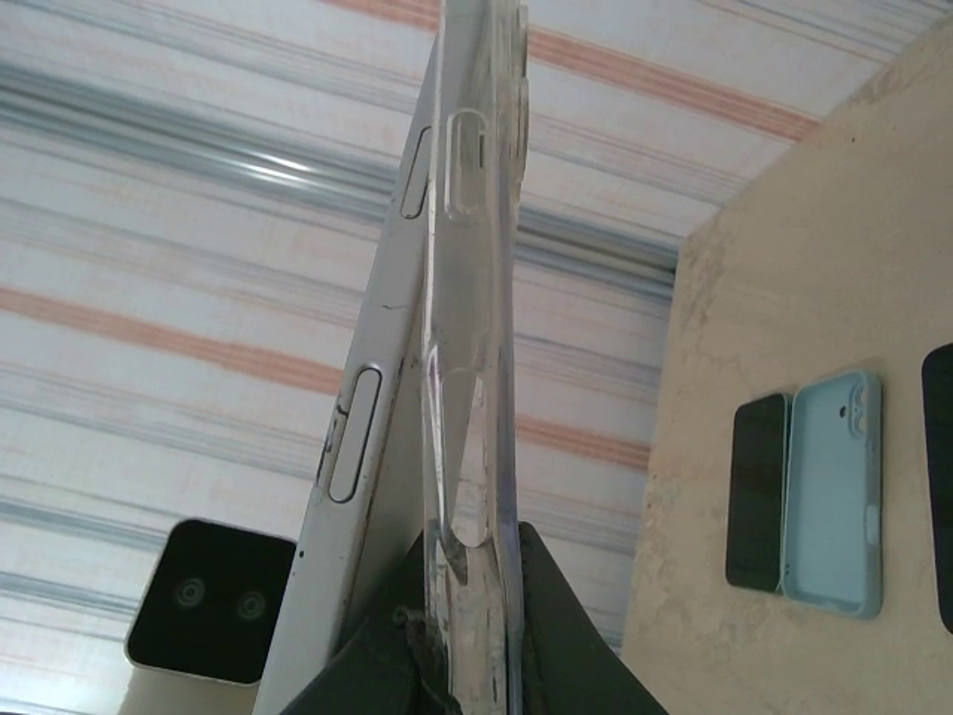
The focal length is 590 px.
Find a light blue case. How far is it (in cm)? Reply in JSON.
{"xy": [831, 505], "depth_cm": 37.2}
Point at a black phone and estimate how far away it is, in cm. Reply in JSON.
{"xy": [760, 440], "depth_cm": 45.9}
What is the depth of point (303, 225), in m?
0.761
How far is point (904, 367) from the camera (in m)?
0.350
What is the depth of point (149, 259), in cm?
72.9
